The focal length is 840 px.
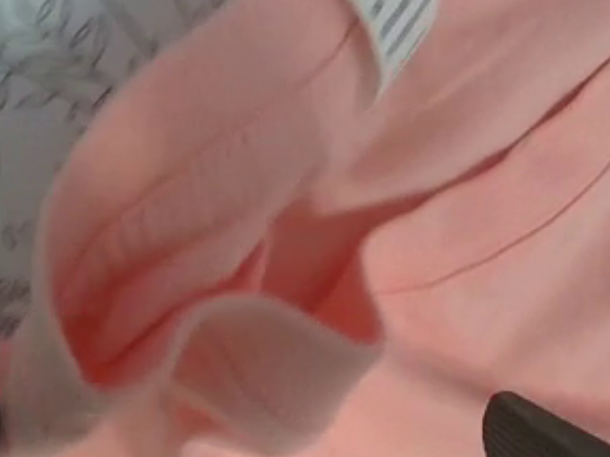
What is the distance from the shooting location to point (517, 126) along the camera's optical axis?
0.193 meters

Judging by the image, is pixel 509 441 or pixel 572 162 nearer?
pixel 509 441

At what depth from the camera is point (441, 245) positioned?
19.8cm

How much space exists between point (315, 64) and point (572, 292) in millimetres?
112

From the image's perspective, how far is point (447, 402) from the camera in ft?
0.727

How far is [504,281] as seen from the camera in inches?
8.34

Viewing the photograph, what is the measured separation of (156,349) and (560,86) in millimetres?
112

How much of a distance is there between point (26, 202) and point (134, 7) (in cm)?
4.1

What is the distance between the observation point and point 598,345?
237 mm

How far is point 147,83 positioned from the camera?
0.449ft

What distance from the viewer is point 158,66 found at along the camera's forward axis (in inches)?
5.41

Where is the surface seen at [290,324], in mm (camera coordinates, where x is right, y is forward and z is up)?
(-3, 149, -17)

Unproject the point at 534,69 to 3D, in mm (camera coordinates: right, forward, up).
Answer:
(50, 189, 34)

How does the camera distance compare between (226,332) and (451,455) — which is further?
(451,455)

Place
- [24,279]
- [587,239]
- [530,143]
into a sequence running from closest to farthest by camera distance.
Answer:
[24,279], [530,143], [587,239]

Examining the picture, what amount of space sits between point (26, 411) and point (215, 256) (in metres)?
0.044

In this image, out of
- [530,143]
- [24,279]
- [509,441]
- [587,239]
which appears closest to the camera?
[509,441]

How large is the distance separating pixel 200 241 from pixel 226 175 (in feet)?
0.040

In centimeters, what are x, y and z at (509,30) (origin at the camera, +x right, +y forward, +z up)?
(4.2, 18.3, 4.1)

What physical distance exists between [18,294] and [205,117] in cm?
5.3

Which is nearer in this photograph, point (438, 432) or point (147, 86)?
point (147, 86)

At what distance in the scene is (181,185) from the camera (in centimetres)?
14.0

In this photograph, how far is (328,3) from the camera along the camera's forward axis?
0.146 m
